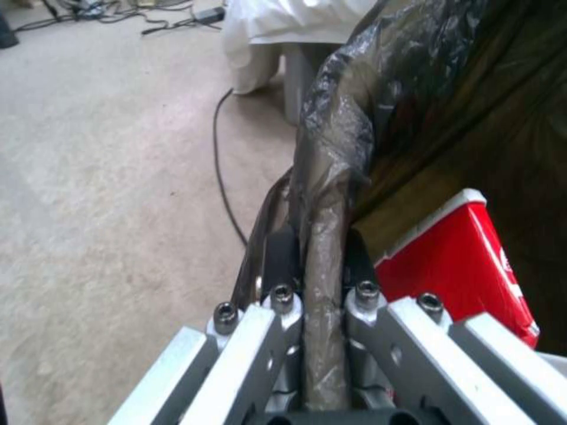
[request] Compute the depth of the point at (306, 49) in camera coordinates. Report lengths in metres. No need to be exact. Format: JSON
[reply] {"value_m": 0.70}
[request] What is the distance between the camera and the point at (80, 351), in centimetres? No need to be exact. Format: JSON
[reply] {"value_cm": 41}
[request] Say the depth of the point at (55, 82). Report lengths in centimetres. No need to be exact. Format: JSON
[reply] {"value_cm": 95}
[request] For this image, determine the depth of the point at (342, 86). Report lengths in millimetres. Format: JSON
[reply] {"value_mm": 138}
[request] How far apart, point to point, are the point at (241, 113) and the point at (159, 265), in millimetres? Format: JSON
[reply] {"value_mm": 438}
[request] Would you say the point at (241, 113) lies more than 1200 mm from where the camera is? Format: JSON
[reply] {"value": false}
